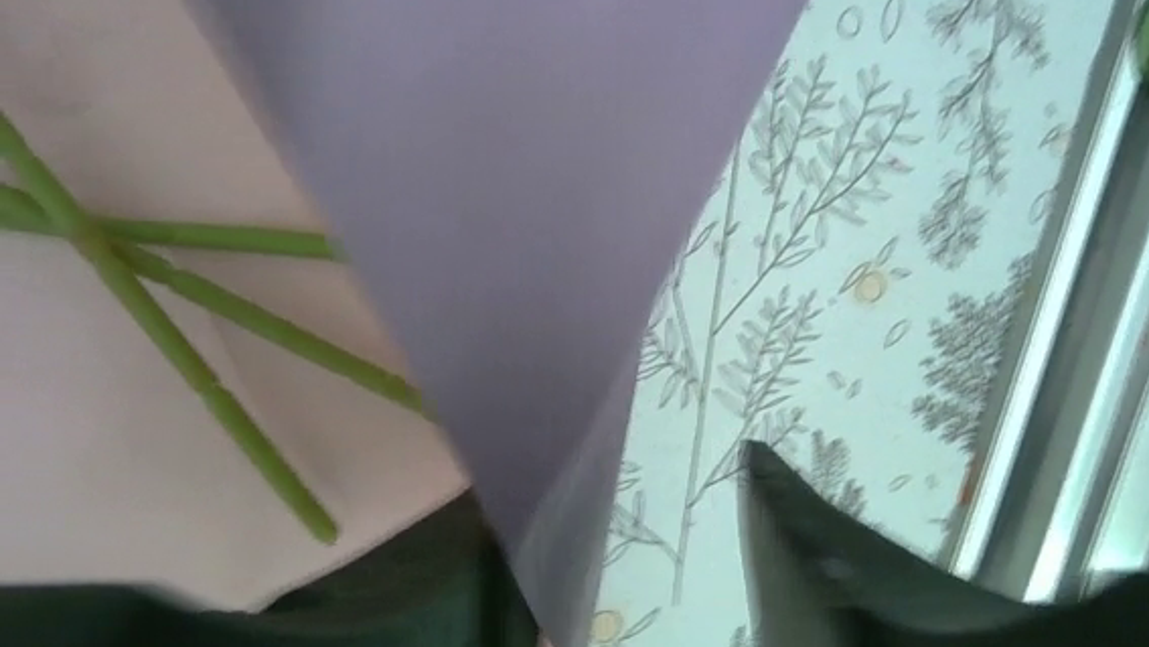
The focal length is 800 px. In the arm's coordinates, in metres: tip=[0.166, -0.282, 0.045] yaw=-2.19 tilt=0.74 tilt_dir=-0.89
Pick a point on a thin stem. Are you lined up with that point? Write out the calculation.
Thin stem: at (37, 179)
Going straight down, the gripper lands at: (614, 410)
Offset right in the picture ~ -0.112 m
Offset up in the picture ~ 0.052 m
Picture right, in the arm's axes = (cos(yaw), sin(yaw)) = (cos(-2.19), sin(-2.19)) = (-0.580, -0.814)
Picture up, in the arm's axes = (-sin(yaw), cos(yaw)) = (0.814, -0.580)
Move = offset right * picture right + offset up * picture up = -0.112 * (-0.580, -0.814) + 0.052 * (0.814, -0.580) = (0.107, 0.061) m
Goal = tip + move = (0.166, -0.282) + (0.107, 0.061) = (0.273, -0.221) m
Length of the move = sqrt(0.107**2 + 0.061**2) = 0.123 m
Lined up (within 0.02 m)? 0.123 >= 0.02, so no
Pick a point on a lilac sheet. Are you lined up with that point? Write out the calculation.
Lilac sheet: at (507, 61)
Going straight down, the gripper lands at: (614, 410)
Offset right in the picture ~ -0.022 m
Offset up in the picture ~ 0.075 m
Picture right, in the arm's axes = (cos(yaw), sin(yaw)) = (cos(-2.19), sin(-2.19)) = (-0.580, -0.814)
Picture up, in the arm's axes = (-sin(yaw), cos(yaw)) = (0.814, -0.580)
Move = offset right * picture right + offset up * picture up = -0.022 * (-0.580, -0.814) + 0.075 * (0.814, -0.580) = (0.074, -0.026) m
Goal = tip + move = (0.166, -0.282) + (0.074, -0.026) = (0.240, -0.308) m
Length of the move = sqrt(0.074**2 + (-0.026)**2) = 0.078 m
Lined up (within 0.02 m)? 0.078 >= 0.02, so no
